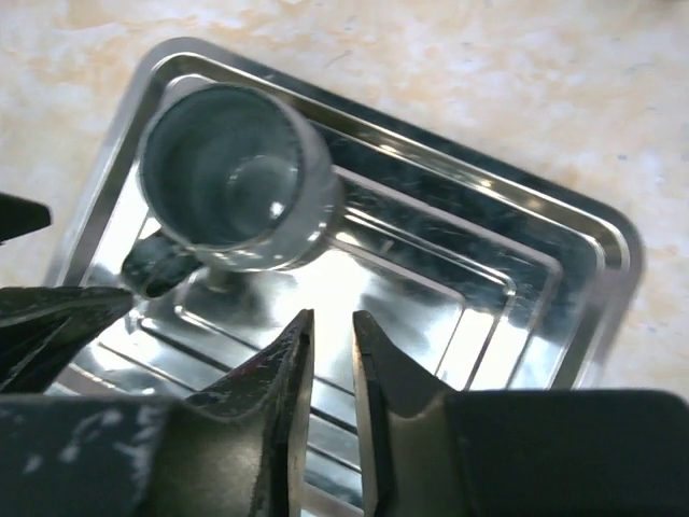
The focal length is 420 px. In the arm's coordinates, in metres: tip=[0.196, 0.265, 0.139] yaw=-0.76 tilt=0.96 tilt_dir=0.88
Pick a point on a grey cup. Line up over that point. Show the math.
Grey cup: pixel (238, 180)
Where the gripper would land: (354, 309)
Gap right in the picture ≈ -0.075 m
Gap up in the picture ≈ 0.082 m
Picture right, in the arm's axes = (cos(yaw), sin(yaw)) = (cos(-0.76), sin(-0.76)) = (0.725, -0.689)
Picture up, in the arm's axes = (-sin(yaw), cos(yaw)) = (0.689, 0.725)
Move = gap right × picture right + gap up × picture up = -0.075 × (0.725, -0.689) + 0.082 × (0.689, 0.725) = (0.002, 0.111) m
New position = tip + move = (0.196, 0.265) + (0.002, 0.111) = (0.198, 0.376) m
Distance to move = √(0.002² + 0.111²) = 0.111 m
Lined up before moving (within 0.02 m)? 0.111 ≥ 0.02, so no
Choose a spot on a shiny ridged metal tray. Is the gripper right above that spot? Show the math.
Shiny ridged metal tray: pixel (496, 274)
Where the gripper would land: (354, 309)
Gap right in the picture ≈ 0.089 m
Gap up in the picture ≈ 0.022 m
Picture right, in the arm's axes = (cos(yaw), sin(yaw)) = (cos(-0.76), sin(-0.76)) = (0.725, -0.689)
Picture up, in the arm's axes = (-sin(yaw), cos(yaw)) = (0.689, 0.725)
Move = gap right × picture right + gap up × picture up = 0.089 × (0.725, -0.689) + 0.022 × (0.689, 0.725) = (0.080, -0.045) m
New position = tip + move = (0.196, 0.265) + (0.080, -0.045) = (0.276, 0.220) m
Distance to move = √(0.080² + (-0.045)²) = 0.092 m
Lined up (within 0.02 m)? 0.092 ≥ 0.02, so no
